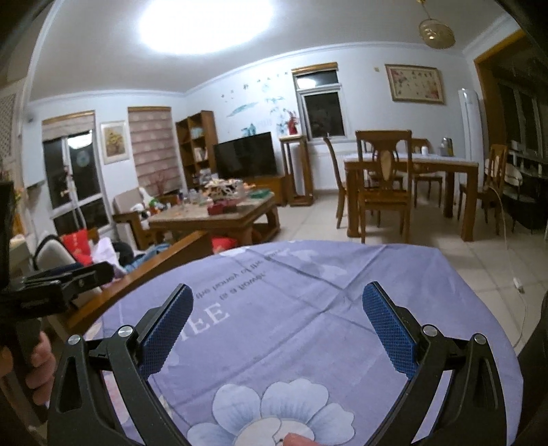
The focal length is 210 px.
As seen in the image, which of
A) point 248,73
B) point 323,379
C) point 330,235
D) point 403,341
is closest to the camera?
point 403,341

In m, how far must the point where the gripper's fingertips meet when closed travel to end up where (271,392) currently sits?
0.107

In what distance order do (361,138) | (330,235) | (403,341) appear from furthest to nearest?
(330,235), (361,138), (403,341)

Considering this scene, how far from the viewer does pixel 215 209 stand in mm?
1835

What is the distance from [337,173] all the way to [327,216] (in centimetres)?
68.5

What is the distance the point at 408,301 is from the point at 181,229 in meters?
2.050

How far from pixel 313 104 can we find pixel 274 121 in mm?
739

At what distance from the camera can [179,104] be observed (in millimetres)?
3556

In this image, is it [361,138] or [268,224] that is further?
[268,224]

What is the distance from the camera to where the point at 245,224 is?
1723mm

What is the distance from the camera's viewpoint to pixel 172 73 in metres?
2.675

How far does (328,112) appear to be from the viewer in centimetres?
303.0

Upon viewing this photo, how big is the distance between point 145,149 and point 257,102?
214.6 cm

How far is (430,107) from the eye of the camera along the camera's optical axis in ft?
7.323

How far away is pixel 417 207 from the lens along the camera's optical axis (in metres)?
2.443

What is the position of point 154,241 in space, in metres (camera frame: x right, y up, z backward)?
(-1.440, -0.138, -2.262)

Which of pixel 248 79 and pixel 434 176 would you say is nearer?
pixel 434 176

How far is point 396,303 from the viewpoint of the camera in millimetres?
215

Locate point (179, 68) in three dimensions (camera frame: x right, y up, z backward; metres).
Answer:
(-1.626, 2.745, -2.569)

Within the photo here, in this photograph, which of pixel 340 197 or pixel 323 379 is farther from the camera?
pixel 340 197

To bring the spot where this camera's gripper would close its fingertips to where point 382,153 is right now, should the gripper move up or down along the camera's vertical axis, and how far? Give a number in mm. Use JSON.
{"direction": "up", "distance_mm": 583}

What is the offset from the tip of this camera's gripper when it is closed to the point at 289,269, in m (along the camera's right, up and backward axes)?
(0.022, -0.026, -0.198)

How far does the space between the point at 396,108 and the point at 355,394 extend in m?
3.612

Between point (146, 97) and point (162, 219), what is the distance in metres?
2.731

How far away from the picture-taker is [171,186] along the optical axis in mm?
3587

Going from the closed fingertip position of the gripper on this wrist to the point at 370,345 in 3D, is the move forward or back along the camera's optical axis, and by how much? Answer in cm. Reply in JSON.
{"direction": "forward", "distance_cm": 4.3}

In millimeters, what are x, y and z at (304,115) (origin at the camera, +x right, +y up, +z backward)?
(494, 1915, -3206)
